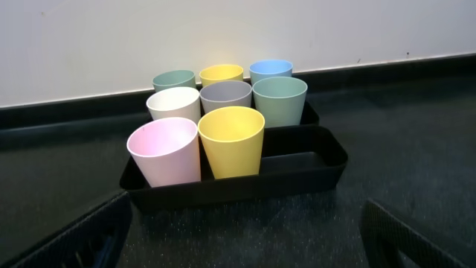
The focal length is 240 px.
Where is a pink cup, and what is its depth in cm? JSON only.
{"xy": [162, 142], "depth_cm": 28.3}
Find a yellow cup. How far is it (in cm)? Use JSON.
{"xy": [232, 125], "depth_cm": 29.1}
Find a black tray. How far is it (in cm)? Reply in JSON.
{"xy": [305, 155], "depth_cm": 33.3}
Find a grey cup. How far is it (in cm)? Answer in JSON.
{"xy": [227, 93], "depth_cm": 36.3}
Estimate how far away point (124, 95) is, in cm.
46.9
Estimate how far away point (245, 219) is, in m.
0.259
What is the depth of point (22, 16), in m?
0.396
